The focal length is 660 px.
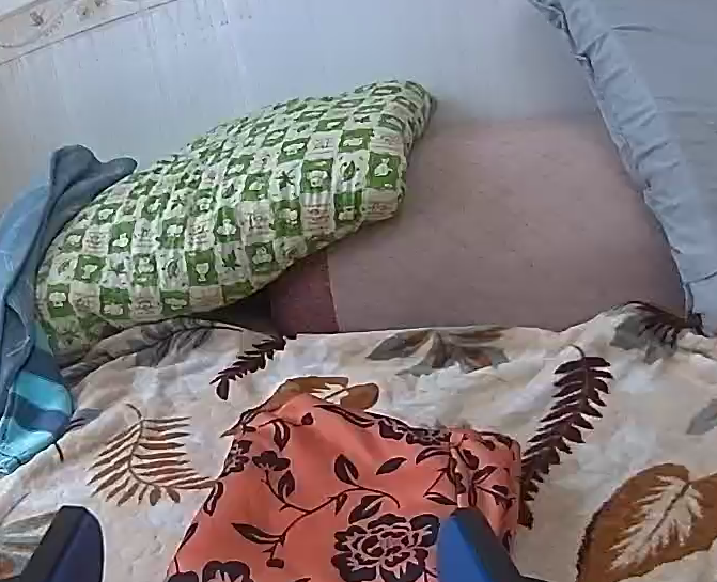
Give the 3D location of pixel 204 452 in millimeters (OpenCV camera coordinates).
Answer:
(-152, 161, 628)

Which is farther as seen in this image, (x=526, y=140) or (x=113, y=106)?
(x=113, y=106)

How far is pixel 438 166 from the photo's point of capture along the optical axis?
0.848m

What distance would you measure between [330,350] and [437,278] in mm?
158

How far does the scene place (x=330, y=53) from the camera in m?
1.035

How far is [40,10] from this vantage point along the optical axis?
1.085 m

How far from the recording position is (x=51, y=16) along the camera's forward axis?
108.7 centimetres

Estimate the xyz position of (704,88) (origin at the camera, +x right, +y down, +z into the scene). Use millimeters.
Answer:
(415, -243, 675)

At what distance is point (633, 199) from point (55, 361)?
0.739 metres

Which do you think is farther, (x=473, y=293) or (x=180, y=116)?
(x=180, y=116)

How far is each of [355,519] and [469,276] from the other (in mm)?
413

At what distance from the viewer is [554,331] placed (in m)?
0.787

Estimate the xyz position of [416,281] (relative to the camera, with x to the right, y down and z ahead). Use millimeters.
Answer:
(71, -12, 807)

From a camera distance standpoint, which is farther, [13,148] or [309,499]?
[13,148]

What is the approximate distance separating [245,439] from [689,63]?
0.667 meters

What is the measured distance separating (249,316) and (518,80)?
22.23 inches

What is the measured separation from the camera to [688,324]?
0.662 metres

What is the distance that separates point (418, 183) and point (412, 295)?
14.5 cm

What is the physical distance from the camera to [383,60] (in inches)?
40.33

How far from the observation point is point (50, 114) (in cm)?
117.0

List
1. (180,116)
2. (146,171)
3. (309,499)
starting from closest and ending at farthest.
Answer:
(309,499)
(146,171)
(180,116)

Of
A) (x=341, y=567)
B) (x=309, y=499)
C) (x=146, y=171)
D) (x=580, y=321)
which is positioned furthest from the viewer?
(x=146, y=171)

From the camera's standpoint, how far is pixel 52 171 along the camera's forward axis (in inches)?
34.43
